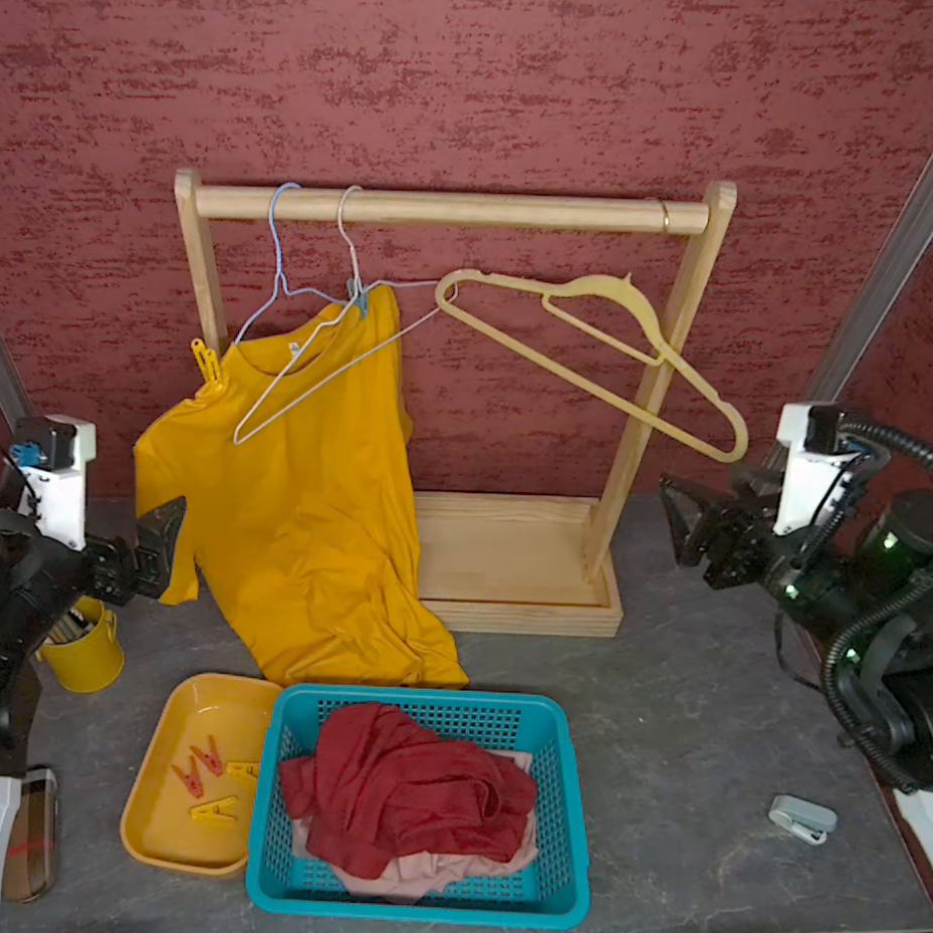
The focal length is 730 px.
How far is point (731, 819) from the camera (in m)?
0.903
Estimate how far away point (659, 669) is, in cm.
104.2
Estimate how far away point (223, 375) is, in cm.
75.1
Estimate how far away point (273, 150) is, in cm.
82.7
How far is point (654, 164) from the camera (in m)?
0.840
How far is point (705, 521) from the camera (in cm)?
53.2
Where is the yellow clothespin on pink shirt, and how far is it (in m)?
(212, 808), 0.885 m
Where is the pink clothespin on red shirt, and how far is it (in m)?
(213, 760), 0.924 m
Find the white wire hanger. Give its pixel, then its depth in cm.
(238, 439), 78.1 cm
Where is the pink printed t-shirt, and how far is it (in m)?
(421, 876), 0.803 m
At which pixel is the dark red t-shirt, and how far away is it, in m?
(378, 793), 0.765 m
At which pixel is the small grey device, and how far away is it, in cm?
(792, 813), 87.6 cm
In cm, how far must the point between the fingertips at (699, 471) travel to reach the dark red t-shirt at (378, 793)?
44.5
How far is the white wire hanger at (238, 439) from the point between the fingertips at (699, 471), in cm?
45.7
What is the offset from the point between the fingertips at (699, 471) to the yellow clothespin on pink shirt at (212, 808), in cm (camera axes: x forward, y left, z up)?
27.5, 47.1, -37.3
